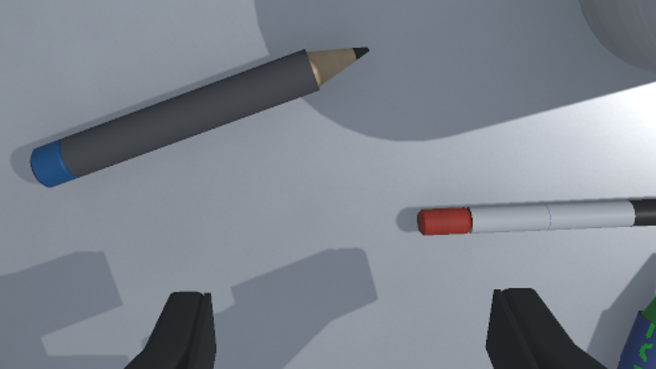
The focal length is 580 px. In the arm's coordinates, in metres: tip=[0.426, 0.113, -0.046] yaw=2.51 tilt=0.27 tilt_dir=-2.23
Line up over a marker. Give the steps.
Marker: at (189, 114)
Going straight down, the gripper lands at: (340, 263)
Offset right in the image ≈ -0.038 m
Offset up in the image ≈ 0.044 m
Image right, in the arm's axes = (cos(yaw), sin(yaw)) = (cos(2.51), sin(2.51)) = (-0.807, 0.590)
Image up, in the arm's axes = (-sin(yaw), cos(yaw)) = (-0.590, -0.807)
Move = offset right * image right + offset up * image up = -0.038 * (-0.807, 0.590) + 0.044 * (-0.590, -0.807) = (0.005, -0.058) m
Goal = tip + move = (0.426, 0.113) + (0.005, -0.058) = (0.431, 0.055) m
Length of the move = sqrt(0.005^2 + (-0.058)^2) = 0.058 m
Lined up before the move (within 0.02 m)? 0.058 >= 0.02, so no
